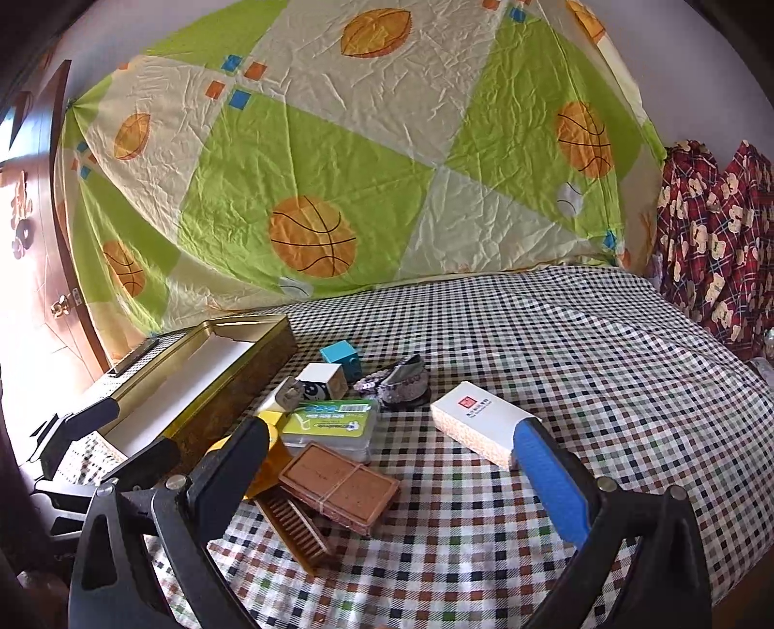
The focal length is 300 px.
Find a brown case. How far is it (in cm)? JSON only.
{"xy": [339, 489], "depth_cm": 16.9}
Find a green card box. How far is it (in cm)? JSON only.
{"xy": [334, 424], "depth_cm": 22.2}
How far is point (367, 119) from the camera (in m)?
0.400
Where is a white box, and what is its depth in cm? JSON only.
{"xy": [479, 424], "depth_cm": 19.4}
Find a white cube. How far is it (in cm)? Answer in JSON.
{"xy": [322, 380], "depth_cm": 26.9}
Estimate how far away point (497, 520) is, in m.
0.146
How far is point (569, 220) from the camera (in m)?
0.460
